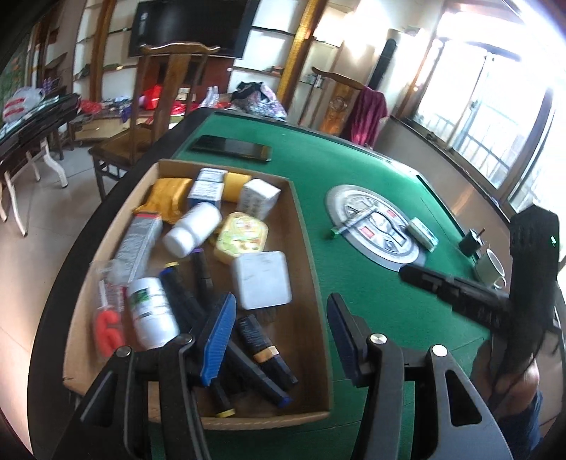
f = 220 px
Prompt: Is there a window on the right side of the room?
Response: Yes

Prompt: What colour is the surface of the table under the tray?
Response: Green

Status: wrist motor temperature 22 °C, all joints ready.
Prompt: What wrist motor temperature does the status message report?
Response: 22 °C

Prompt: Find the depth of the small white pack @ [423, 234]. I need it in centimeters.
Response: From where the picture was taken, the small white pack @ [423, 234] is about 36.6 cm away.

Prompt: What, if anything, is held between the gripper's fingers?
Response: Nothing

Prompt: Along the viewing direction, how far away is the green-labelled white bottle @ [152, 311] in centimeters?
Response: The distance from the camera to the green-labelled white bottle @ [152, 311] is 13.3 cm.

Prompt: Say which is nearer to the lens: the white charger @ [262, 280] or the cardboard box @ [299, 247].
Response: Comparing how far the white charger @ [262, 280] and the cardboard box @ [299, 247] are from the camera, the nearer is the white charger.

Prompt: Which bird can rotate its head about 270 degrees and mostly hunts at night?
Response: An owl

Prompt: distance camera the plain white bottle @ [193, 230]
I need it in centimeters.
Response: The plain white bottle @ [193, 230] has a depth from the camera of 19.6 cm.

